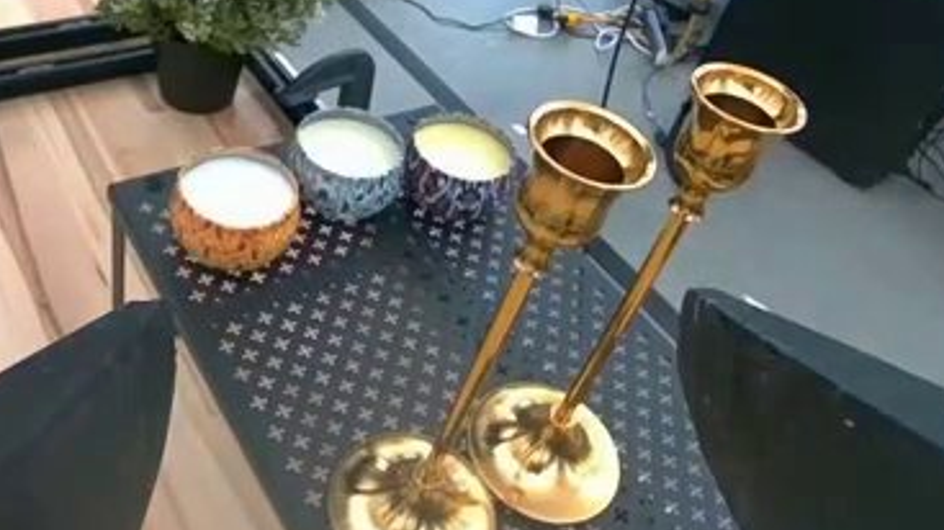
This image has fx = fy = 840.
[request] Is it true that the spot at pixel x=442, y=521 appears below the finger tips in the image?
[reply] yes
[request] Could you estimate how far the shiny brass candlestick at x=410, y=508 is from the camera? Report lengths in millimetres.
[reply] 319 mm
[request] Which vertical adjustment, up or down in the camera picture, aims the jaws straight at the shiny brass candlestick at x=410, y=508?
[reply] down
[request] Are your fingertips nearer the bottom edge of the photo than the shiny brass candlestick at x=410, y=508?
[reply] no
